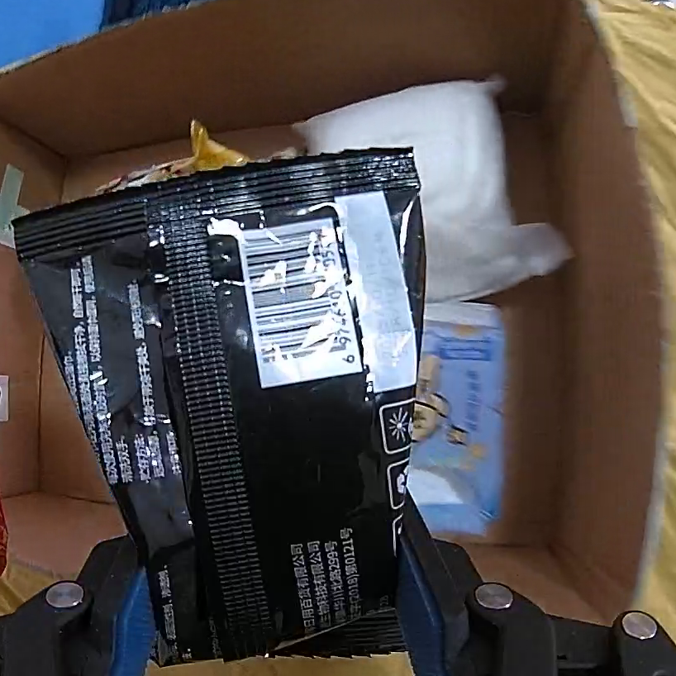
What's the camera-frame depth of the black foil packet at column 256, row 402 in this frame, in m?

~0.090 m

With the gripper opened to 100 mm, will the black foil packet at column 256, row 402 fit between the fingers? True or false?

true

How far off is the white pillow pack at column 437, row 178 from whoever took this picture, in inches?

~8.3 in

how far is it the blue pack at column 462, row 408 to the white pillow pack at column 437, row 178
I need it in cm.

~10.5 cm

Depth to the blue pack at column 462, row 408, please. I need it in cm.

~22.1 cm

